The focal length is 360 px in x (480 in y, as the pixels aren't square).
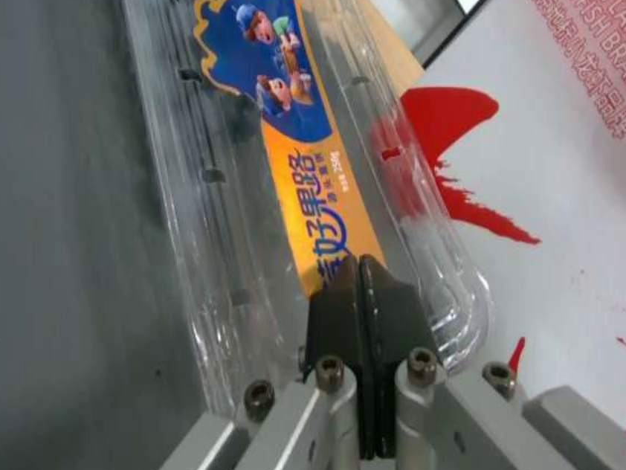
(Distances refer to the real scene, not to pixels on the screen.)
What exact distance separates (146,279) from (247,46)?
9.9cm

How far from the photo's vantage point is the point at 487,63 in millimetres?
254

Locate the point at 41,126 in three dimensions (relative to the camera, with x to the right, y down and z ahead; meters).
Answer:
(-0.096, -0.029, 0.132)

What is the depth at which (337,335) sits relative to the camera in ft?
0.354

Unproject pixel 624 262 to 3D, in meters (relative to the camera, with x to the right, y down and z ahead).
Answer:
(0.173, 0.011, 0.191)

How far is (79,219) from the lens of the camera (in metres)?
0.128

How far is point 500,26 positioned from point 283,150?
18.7 centimetres

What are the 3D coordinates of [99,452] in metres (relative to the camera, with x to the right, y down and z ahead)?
(-0.062, 0.048, 0.105)

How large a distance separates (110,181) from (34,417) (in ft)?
0.222

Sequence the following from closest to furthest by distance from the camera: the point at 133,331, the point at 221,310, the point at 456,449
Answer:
the point at 456,449 < the point at 133,331 < the point at 221,310

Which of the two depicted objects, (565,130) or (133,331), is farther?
(565,130)

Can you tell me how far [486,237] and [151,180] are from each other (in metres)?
0.206

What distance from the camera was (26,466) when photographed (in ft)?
0.307

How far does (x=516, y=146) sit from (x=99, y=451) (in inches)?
9.90

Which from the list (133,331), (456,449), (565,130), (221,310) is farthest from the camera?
(565,130)

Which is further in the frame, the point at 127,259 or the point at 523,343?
the point at 523,343

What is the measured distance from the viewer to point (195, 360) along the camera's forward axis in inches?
5.44

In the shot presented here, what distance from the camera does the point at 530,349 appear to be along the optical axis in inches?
8.77

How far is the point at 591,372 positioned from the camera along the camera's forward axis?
0.201m

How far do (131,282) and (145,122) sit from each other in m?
0.065

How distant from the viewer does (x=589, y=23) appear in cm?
21.3

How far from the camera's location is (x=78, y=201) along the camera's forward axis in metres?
0.130
